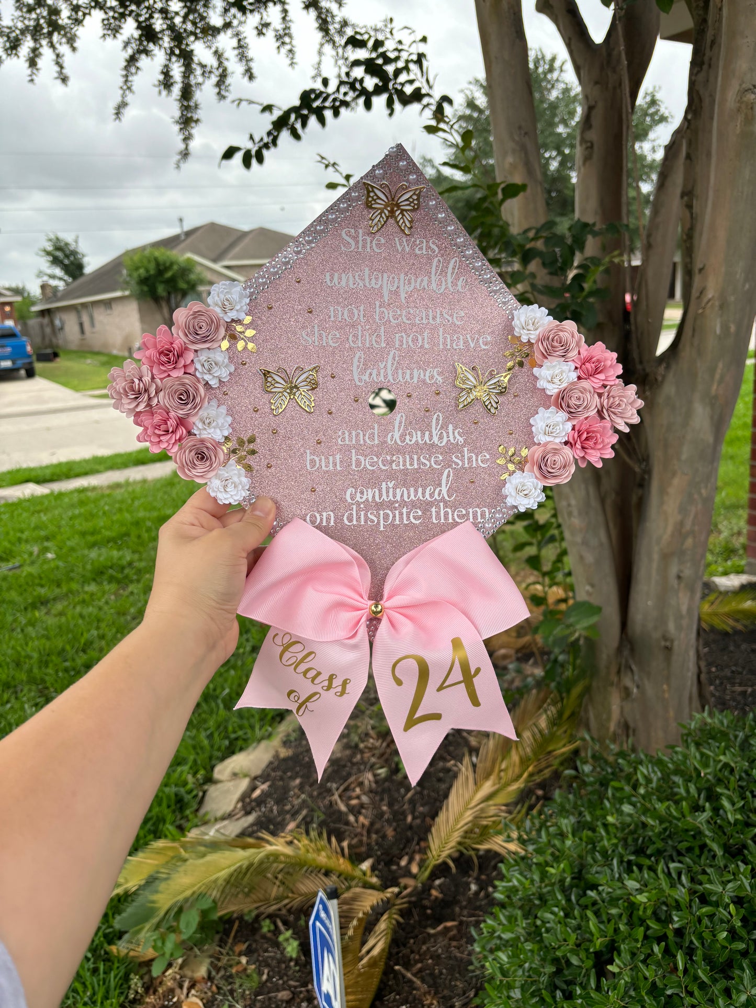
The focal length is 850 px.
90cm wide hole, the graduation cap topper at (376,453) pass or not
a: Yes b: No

a: Yes

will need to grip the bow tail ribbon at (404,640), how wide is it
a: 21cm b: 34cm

a: 21cm

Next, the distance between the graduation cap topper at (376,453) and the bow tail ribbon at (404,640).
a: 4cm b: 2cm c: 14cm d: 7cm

c: 14cm

